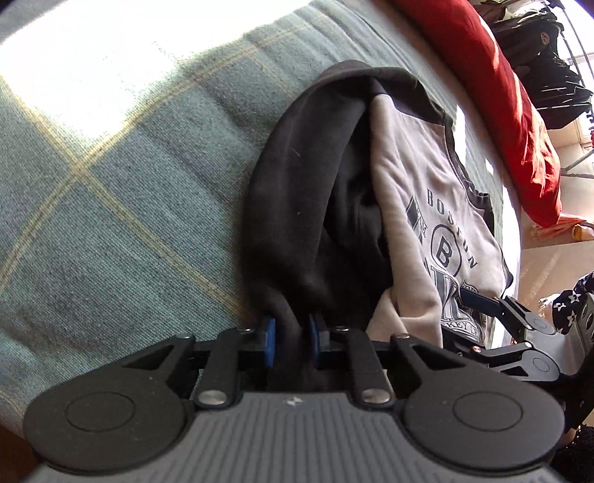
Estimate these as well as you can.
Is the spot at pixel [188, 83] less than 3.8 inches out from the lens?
no
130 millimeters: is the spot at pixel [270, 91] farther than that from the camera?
yes
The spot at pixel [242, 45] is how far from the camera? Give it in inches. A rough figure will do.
7 inches
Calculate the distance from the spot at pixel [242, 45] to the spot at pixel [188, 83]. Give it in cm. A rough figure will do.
7 centimeters
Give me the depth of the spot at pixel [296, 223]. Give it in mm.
153 millimeters
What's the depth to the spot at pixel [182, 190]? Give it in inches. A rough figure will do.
6 inches
